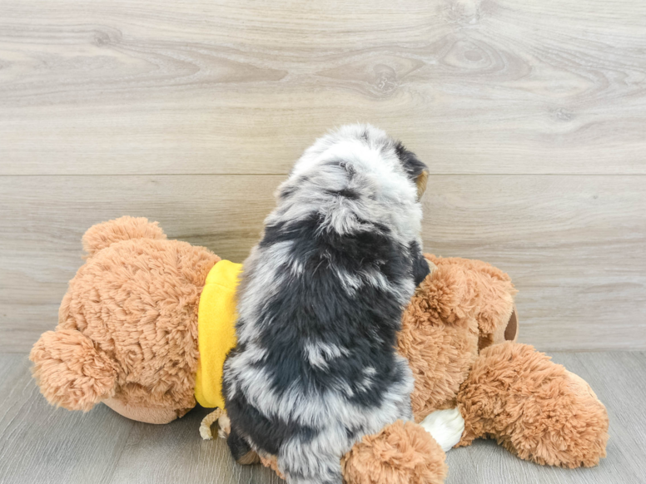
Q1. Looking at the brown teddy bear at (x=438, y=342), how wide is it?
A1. Probably around 21.0 centimeters.

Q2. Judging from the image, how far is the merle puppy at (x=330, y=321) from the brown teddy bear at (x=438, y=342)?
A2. 10.8 centimeters or so.

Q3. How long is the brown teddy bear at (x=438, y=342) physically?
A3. Approximately 45.2 centimeters.

